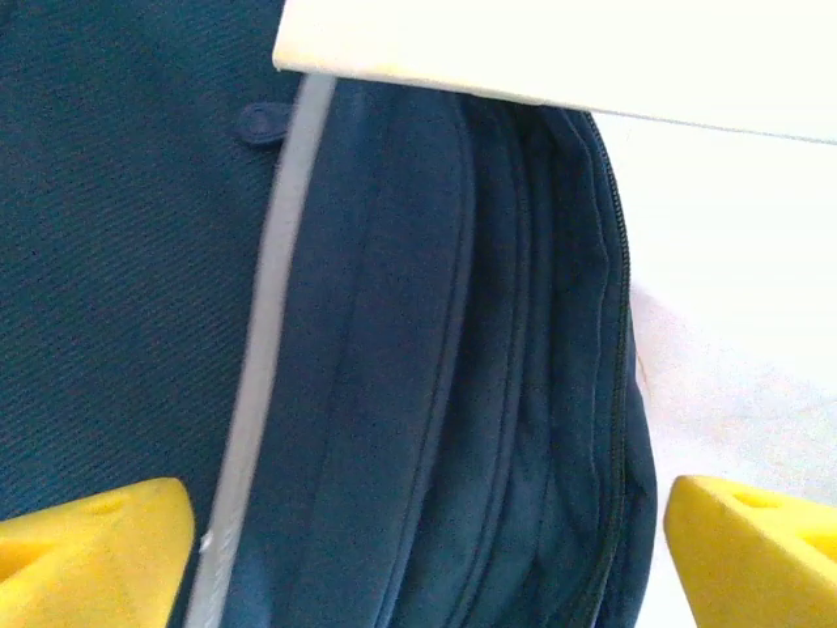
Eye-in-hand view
I need to line up with the zipper track seen at x=617, y=480. How far sideways? Roughly is fine. -> The left/right gap between the gripper fingers and the zipper track seen at x=617, y=480 measures 6 centimeters right.
Determine the left-right offset of the navy fabric backpack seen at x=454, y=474 from the fingertips. Roughly is fine. -> I need to move sideways to line up with the navy fabric backpack, and the move is 1 centimeter right.
How far away from the viewer does the zipper track seen at x=617, y=480 sit? Roughly is fine. -> The zipper track seen at x=617, y=480 lies at roughly 16 centimeters from the camera.
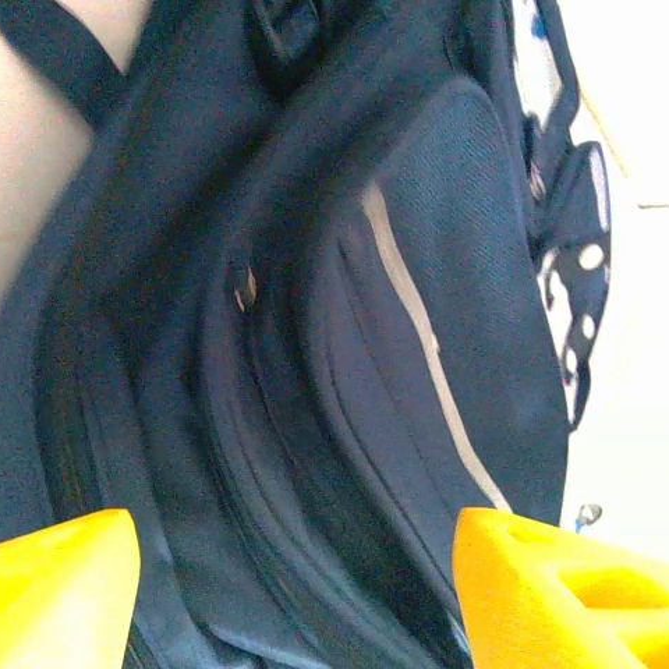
I need to line up with the backpack strap seen at x=55, y=42. How far sideways? Roughly is fine. -> The left/right gap between the gripper fingers and the backpack strap seen at x=55, y=42 measures 9 centimeters left.
How far away from the viewer does the backpack strap seen at x=55, y=42 sit? Roughly is fine. -> The backpack strap seen at x=55, y=42 lies at roughly 20 centimeters from the camera.
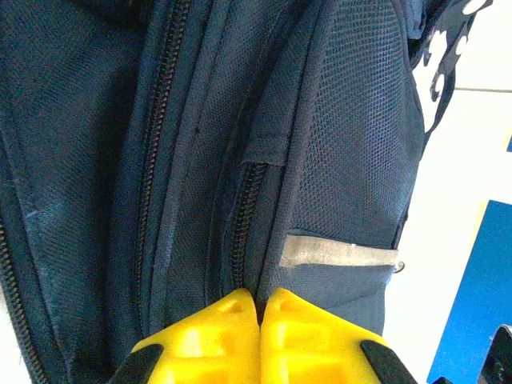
I need to line up with the zipper seen at x=180, y=12. How far sideways? Roughly is fine. -> The left/right gap between the gripper fingers and the zipper seen at x=180, y=12 measures 2 centimeters left.
How far away from the viewer does the zipper seen at x=180, y=12 sit? Roughly is fine. -> The zipper seen at x=180, y=12 lies at roughly 9 centimeters from the camera.
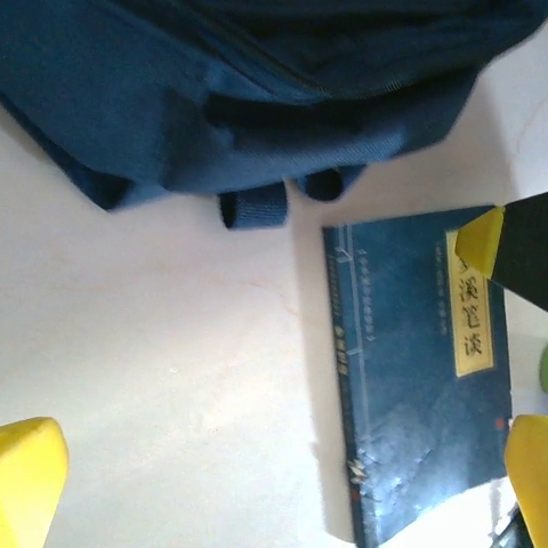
I need to line up with the navy book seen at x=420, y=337. How far sideways? Roughly is fine. -> The left/right gap between the gripper fingers and the navy book measures 8 centimeters right.
How far away from the viewer does the backpack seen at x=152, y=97 sit? Roughly is fine. -> The backpack lies at roughly 12 centimeters from the camera.
